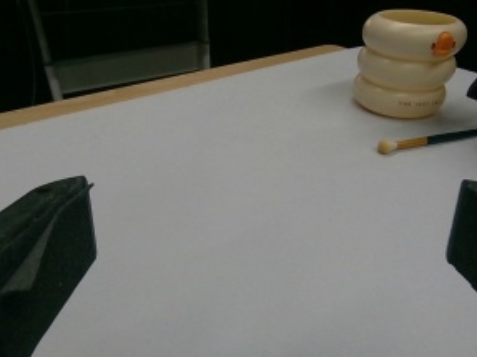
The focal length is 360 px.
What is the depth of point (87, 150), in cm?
34.5
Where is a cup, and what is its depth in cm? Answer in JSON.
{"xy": [414, 39], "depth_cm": 35.1}
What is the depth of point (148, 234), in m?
0.250
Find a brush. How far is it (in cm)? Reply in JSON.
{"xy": [389, 145], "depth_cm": 34.1}
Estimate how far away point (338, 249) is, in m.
0.240
